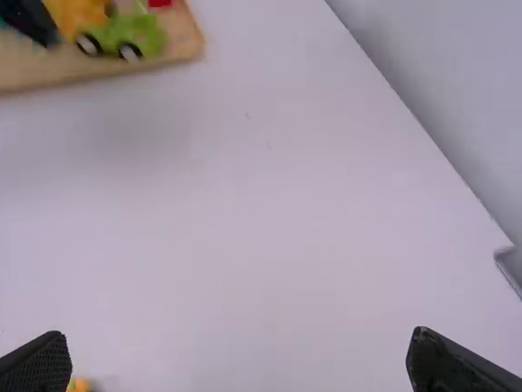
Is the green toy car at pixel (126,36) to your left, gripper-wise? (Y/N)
Y
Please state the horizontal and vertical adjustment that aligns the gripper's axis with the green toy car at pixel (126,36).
11.9 cm to the left; 8.6 cm up
